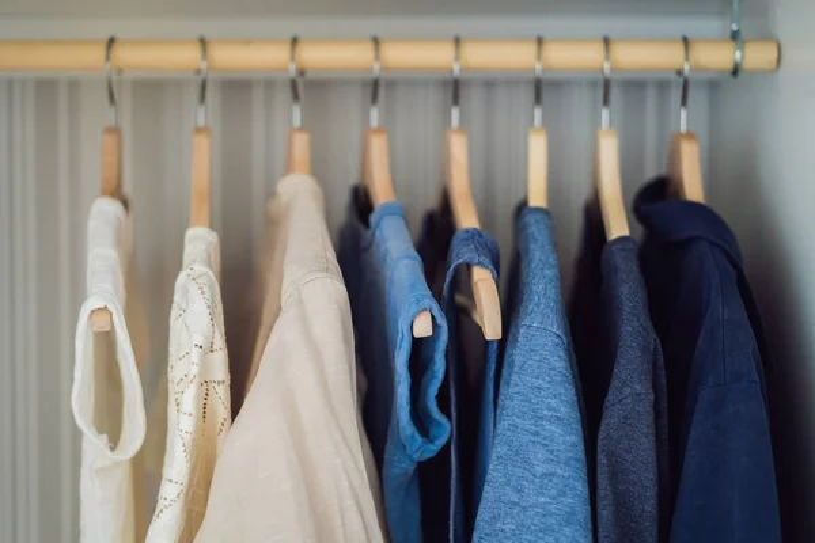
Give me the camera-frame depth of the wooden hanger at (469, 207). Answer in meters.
0.958 meters
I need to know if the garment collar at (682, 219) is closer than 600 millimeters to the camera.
No
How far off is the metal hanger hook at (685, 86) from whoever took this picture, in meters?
0.998 meters
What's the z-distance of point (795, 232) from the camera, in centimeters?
97.5 centimeters
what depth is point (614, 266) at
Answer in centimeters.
92.3 centimeters
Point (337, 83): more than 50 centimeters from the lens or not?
Yes
